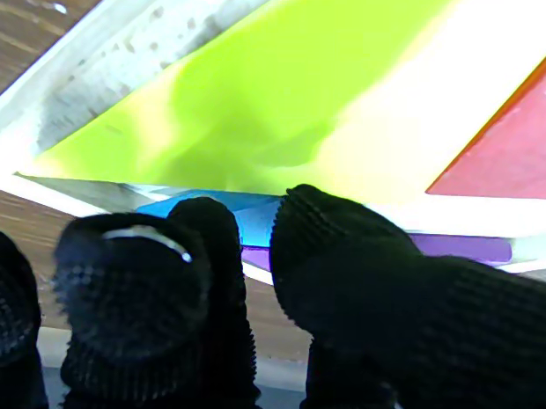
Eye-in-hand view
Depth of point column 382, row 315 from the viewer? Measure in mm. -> 71 mm
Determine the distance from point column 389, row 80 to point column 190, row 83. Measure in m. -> 0.033 m
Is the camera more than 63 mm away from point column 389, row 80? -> yes
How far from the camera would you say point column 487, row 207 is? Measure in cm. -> 15.2 cm
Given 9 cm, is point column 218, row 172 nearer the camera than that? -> no
